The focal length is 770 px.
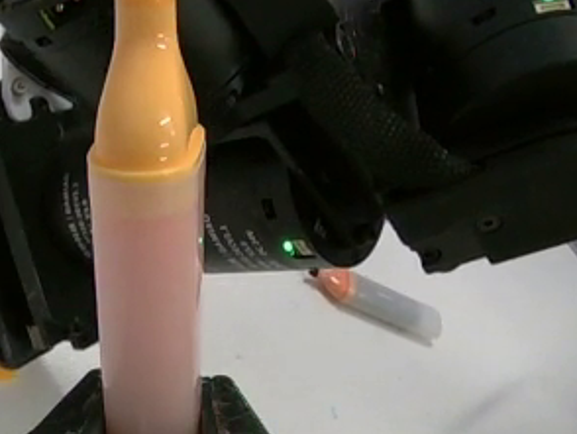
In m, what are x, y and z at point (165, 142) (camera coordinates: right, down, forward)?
(-0.015, -0.009, 0.093)

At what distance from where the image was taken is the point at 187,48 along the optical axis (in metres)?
0.18

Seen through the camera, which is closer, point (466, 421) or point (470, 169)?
point (470, 169)

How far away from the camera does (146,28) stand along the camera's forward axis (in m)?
0.09

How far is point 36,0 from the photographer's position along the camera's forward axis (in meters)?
0.16

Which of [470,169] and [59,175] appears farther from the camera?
[59,175]

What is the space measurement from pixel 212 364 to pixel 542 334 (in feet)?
1.02

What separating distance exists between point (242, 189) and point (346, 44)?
0.05 metres

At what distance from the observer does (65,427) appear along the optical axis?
10.6 centimetres

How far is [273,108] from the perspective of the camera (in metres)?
0.19

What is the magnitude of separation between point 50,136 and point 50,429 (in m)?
0.17

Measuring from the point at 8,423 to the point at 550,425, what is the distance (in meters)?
0.38

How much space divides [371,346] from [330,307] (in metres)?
0.04

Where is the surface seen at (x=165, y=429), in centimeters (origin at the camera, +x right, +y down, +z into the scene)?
(-1.8, 3.1, 11.0)

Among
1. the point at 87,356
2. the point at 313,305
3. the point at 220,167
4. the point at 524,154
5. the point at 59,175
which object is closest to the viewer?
the point at 524,154

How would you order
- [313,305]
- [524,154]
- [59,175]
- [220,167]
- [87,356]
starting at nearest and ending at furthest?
[524,154]
[220,167]
[59,175]
[87,356]
[313,305]

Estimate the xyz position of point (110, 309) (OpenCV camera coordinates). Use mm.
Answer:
(-24, 13, 103)

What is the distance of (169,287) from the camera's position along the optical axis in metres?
0.10

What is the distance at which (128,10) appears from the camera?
92 millimetres

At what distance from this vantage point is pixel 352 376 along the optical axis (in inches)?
18.17

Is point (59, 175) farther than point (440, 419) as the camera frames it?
No

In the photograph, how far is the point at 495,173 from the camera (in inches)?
7.06

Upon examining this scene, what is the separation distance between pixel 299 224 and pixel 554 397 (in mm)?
429
